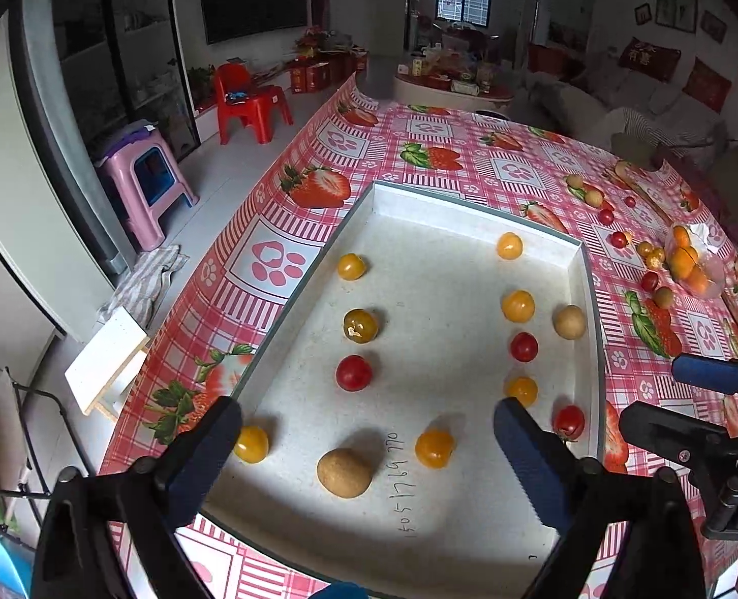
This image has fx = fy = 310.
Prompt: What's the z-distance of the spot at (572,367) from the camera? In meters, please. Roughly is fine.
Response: 0.20m.

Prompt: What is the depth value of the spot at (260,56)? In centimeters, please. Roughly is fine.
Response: 203cm.

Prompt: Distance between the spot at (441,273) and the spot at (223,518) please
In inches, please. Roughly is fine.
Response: 9in.

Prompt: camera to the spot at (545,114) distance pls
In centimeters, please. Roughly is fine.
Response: 231cm.

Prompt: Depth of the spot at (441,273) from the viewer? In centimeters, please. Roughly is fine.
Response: 25cm.

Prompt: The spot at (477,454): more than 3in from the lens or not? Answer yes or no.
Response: Yes.

